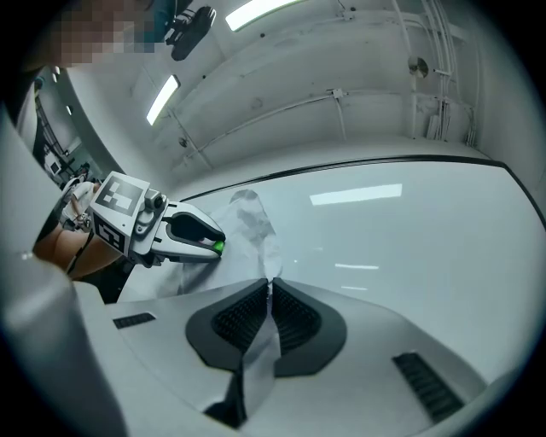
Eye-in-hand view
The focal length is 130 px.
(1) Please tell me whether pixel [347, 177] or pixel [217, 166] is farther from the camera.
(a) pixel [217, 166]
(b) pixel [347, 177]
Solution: (a) pixel [217, 166]
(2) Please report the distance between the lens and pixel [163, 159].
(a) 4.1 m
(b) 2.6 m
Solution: (b) 2.6 m
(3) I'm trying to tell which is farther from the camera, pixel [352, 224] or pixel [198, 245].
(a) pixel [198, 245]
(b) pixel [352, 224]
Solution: (a) pixel [198, 245]
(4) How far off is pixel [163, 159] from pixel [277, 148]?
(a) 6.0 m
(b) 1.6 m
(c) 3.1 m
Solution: (c) 3.1 m
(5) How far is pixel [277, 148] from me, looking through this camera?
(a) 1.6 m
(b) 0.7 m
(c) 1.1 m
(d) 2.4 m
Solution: (a) 1.6 m
